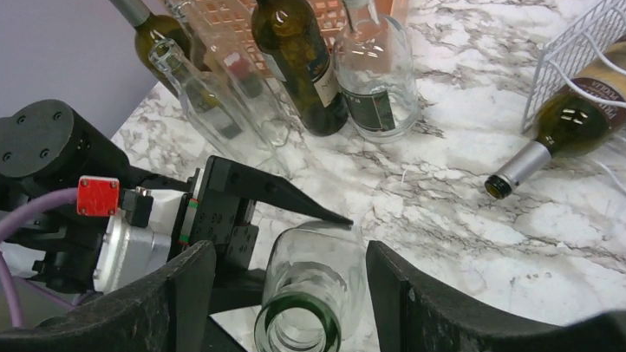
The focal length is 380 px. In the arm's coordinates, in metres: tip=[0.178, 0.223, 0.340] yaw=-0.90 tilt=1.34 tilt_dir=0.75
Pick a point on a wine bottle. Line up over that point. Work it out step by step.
Wine bottle: pixel (286, 34)
Going straight down, the gripper lands at: (393, 338)
Error right in the picture ~ -0.058 m
Error up in the picture ~ 0.286 m
Picture right, in the arm's axes = (cos(yaw), sin(yaw)) = (cos(-0.90), sin(-0.90)) = (0.622, -0.783)
Picture up, in the arm's axes = (-sin(yaw), cos(yaw)) = (0.783, 0.622)
Move = error right * picture right + error up * picture up = -0.058 * (0.622, -0.783) + 0.286 * (0.783, 0.622) = (0.188, 0.223) m
New position = tip + move = (0.178, 0.223) + (0.188, 0.223) = (0.366, 0.446) m
Length of the move = sqrt(0.188**2 + 0.223**2) = 0.292 m
Lined up to begin with (within 0.02 m)? 0.292 >= 0.02, so no
